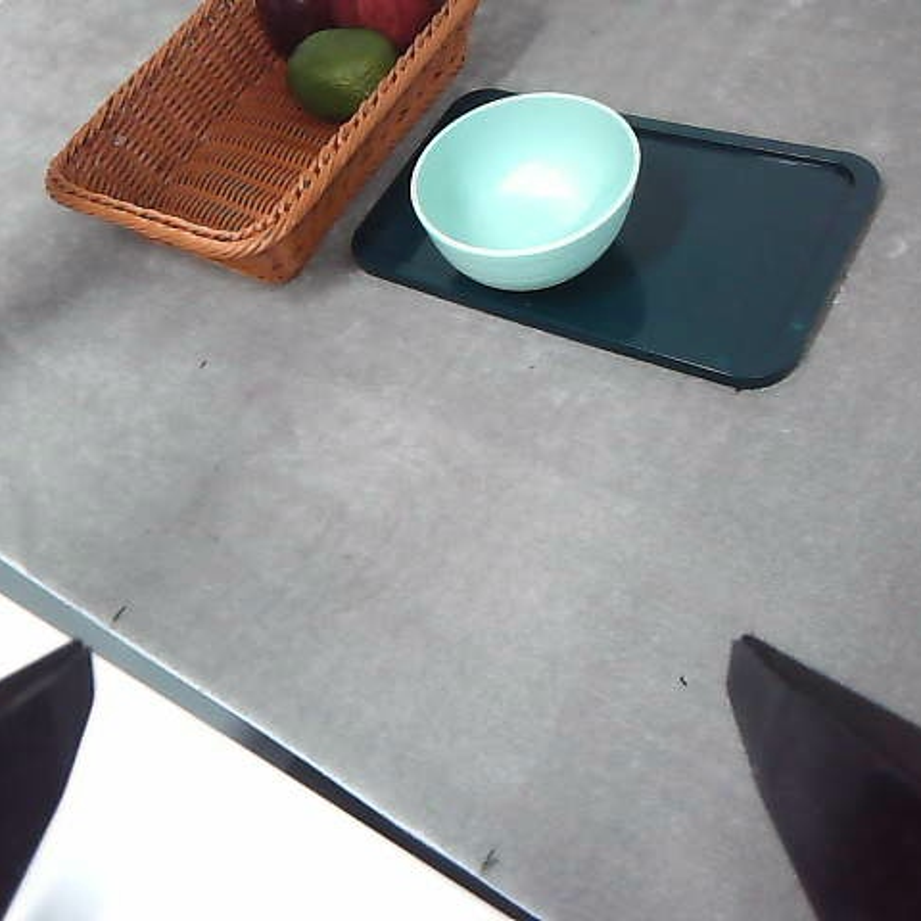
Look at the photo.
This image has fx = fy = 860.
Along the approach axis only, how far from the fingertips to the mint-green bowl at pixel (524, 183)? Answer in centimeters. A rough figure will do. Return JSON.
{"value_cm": 43}
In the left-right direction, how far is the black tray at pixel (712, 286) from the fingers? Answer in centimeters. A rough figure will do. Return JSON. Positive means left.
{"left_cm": -16}
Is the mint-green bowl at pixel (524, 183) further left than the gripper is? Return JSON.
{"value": false}
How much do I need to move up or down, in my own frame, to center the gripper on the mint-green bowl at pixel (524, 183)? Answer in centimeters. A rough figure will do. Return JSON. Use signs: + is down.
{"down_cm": -4}
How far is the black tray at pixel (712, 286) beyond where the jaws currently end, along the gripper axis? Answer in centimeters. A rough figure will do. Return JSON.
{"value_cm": 35}
